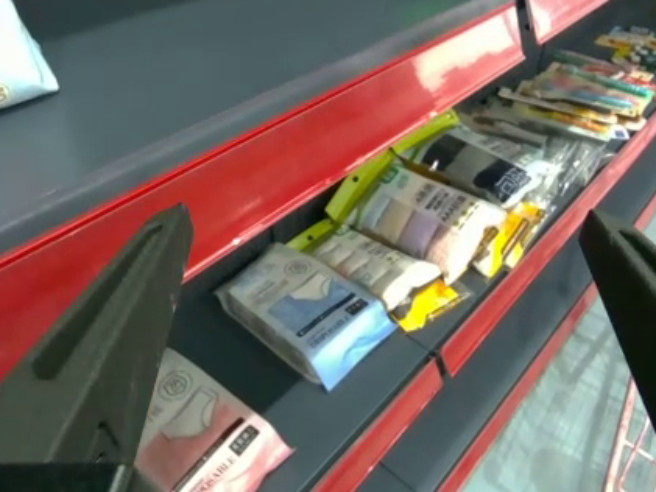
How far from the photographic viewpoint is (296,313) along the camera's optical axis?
622 millimetres

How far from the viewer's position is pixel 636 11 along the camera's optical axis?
4.622 ft

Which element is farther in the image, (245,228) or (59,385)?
(245,228)

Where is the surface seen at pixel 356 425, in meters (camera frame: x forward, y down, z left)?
(0.570, 0.202, -0.032)

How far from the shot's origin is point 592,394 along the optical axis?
113.9cm

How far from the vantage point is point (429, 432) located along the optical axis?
953mm

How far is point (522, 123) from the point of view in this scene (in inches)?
36.47

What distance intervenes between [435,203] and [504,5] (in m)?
0.41

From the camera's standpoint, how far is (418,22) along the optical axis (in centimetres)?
28.3

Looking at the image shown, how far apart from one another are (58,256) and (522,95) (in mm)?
1045

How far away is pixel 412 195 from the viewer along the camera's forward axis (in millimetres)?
747

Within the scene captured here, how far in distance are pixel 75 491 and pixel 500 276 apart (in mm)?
713

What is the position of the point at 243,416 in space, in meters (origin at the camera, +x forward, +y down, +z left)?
(0.526, 0.175, 0.086)

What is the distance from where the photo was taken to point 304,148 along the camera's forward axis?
0.24 meters

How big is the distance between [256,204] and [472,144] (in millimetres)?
627

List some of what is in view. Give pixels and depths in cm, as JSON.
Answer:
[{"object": "red-edged shelf", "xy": [320, 115], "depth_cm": 23.9}]

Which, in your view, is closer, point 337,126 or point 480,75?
point 337,126

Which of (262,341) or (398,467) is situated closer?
(262,341)
